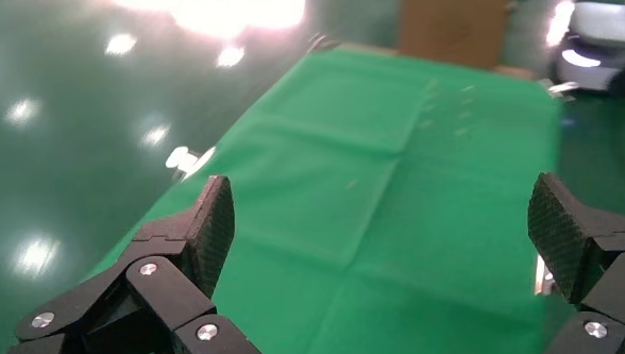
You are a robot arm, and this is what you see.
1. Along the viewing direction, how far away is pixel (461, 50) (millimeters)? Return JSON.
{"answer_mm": 1492}
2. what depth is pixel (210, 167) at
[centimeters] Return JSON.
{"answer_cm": 76.6}
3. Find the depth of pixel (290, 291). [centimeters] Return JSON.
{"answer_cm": 60.5}
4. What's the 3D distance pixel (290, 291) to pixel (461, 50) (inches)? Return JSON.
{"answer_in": 46.3}
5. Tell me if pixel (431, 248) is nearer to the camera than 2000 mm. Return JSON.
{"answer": true}
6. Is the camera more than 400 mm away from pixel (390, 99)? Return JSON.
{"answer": true}
